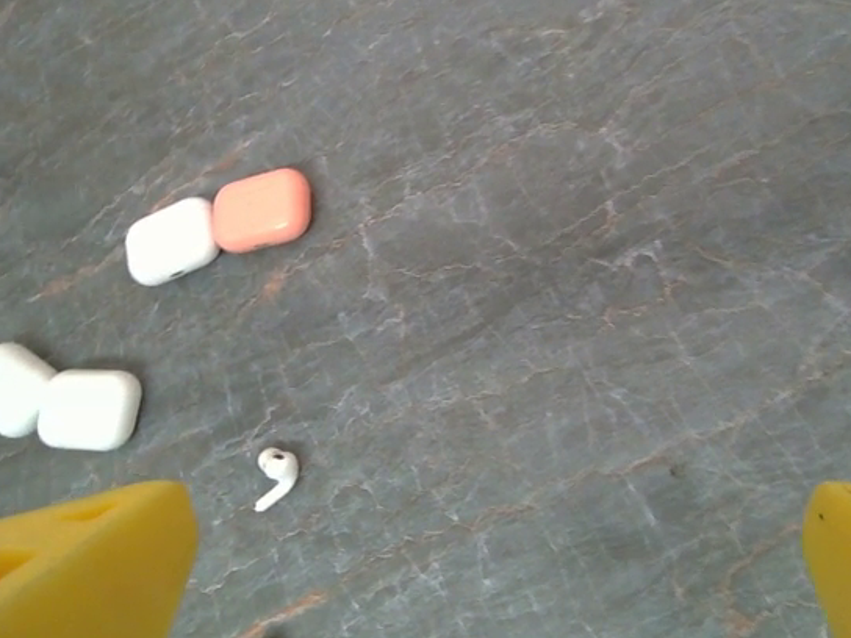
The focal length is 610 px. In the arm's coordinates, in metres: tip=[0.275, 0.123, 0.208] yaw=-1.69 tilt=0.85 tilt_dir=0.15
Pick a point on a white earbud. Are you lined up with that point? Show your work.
White earbud: pixel (276, 463)
Spot straight below the gripper: (627, 505)
Error right in the image ≈ -0.171 m
Error up in the image ≈ 0.020 m
Image right, in the arm's axes = (cos(yaw), sin(yaw)) = (cos(-1.69), sin(-1.69)) = (-0.119, -0.993)
Image up, in the arm's axes = (-sin(yaw), cos(yaw)) = (0.993, -0.119)
Move = error right × image right + error up × image up = -0.171 × (-0.119, -0.993) + 0.020 × (0.993, -0.119) = (0.040, 0.167) m
Target = tip + move = (0.275, 0.123) + (0.040, 0.167) = (0.315, 0.290) m
Length of the move = √(0.040² + 0.167²) = 0.172 m
Lined up (within 0.02 m)? 0.172 ≥ 0.02, so no
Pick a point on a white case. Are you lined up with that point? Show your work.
White case: pixel (168, 244)
Spot straight below the gripper: (627, 505)
Error right in the image ≈ -0.253 m
Error up in the image ≈ 0.145 m
Image right, in the arm's axes = (cos(yaw), sin(yaw)) = (cos(-1.69), sin(-1.69)) = (-0.119, -0.993)
Image up, in the arm's axes = (-sin(yaw), cos(yaw)) = (0.993, -0.119)
Move = error right × image right + error up × image up = -0.253 × (-0.119, -0.993) + 0.145 × (0.993, -0.119) = (0.174, 0.234) m
Target = tip + move = (0.275, 0.123) + (0.174, 0.234) = (0.449, 0.357) m
Length of the move = √(0.174² + 0.234²) = 0.292 m
Lined up (within 0.02 m)? 0.292 ≥ 0.02, so no
